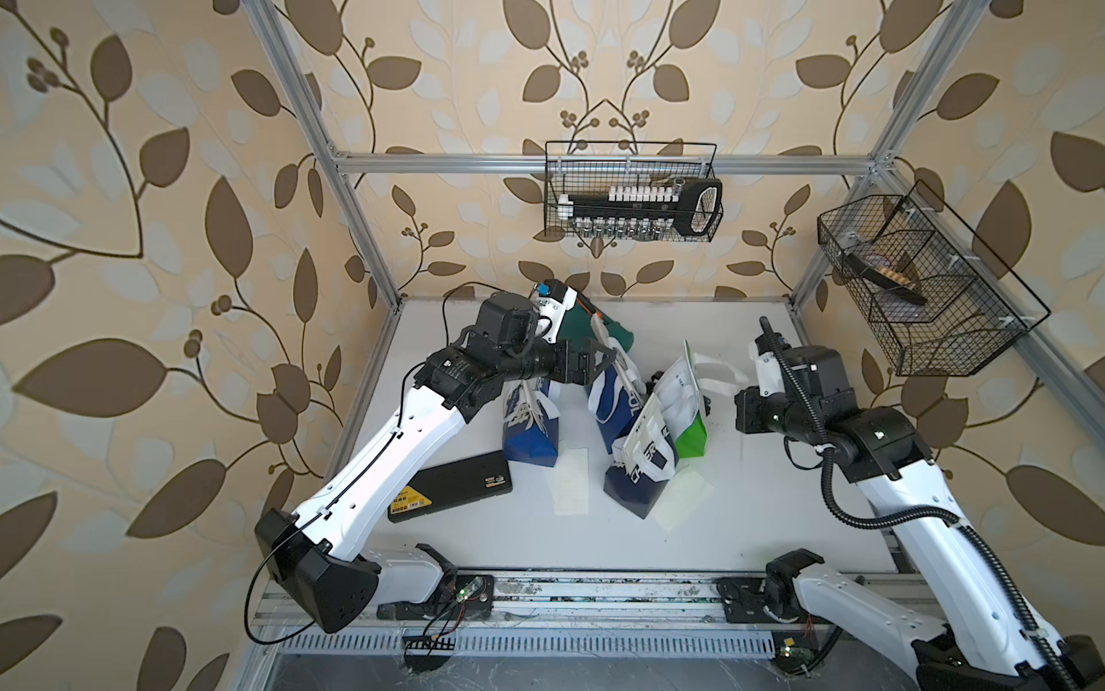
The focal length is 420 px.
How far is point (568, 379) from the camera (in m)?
0.60
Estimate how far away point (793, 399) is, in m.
0.53
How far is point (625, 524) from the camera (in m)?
0.84
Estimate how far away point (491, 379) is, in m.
0.50
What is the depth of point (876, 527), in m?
0.41
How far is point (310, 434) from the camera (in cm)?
88.3
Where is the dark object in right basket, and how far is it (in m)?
(883, 281), 0.756 m
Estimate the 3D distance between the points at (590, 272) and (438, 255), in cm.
41.9
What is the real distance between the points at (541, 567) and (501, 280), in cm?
74.4
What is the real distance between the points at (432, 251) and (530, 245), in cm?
26.6
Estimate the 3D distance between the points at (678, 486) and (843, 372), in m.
0.48
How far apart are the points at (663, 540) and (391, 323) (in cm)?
93.0
